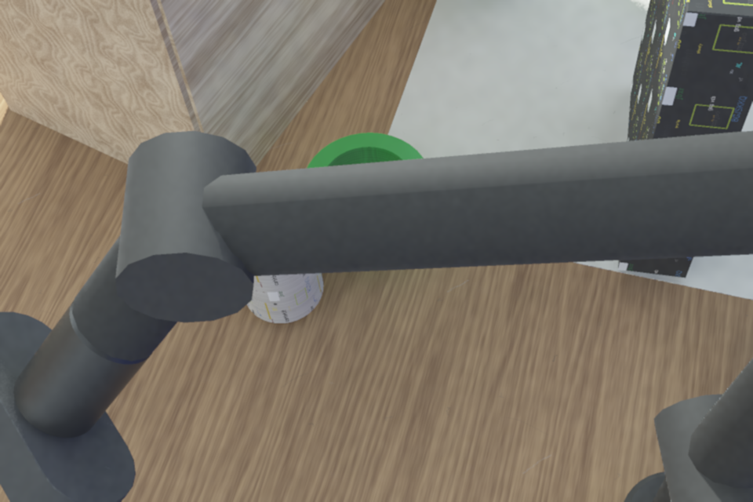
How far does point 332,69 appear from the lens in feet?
3.152

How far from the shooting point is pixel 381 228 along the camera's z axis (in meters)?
0.400

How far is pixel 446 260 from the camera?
40.1 cm

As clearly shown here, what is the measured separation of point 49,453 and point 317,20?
1.690 feet

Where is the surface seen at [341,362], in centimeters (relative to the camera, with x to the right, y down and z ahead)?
(-2.8, 8.9, 79.1)

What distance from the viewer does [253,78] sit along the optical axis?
0.836 m

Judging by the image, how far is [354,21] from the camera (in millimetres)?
963

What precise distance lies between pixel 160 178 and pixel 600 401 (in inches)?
17.45

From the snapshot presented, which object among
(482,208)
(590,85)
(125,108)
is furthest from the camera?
(590,85)

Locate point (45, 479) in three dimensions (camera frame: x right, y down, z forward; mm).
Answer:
(-162, 112, 487)

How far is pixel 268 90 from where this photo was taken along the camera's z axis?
2.843 feet

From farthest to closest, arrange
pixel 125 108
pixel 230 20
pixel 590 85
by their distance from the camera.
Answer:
pixel 590 85, pixel 125 108, pixel 230 20

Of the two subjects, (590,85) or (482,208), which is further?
(590,85)

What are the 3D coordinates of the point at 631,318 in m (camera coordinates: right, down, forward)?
(0.203, 0.054, 0.795)

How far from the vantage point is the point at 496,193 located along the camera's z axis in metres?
0.382

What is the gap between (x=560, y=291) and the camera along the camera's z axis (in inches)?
31.99

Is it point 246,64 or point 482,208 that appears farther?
point 246,64

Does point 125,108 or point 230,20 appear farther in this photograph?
point 125,108

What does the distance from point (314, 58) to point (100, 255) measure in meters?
0.264

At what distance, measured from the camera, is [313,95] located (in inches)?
37.19

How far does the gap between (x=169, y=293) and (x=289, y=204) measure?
72mm

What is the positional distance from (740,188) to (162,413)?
539 mm

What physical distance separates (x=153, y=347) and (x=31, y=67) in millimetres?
470
